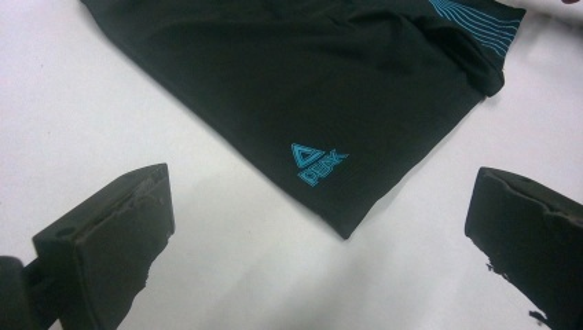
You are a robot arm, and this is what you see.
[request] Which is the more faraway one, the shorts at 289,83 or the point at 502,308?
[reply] That would be the shorts at 289,83.
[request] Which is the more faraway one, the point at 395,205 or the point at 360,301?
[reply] That would be the point at 395,205.
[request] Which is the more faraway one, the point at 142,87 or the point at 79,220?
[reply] That would be the point at 142,87.
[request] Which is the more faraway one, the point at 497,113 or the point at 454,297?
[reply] That would be the point at 497,113.
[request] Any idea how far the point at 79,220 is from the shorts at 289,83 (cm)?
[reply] I get 17.5 centimeters.
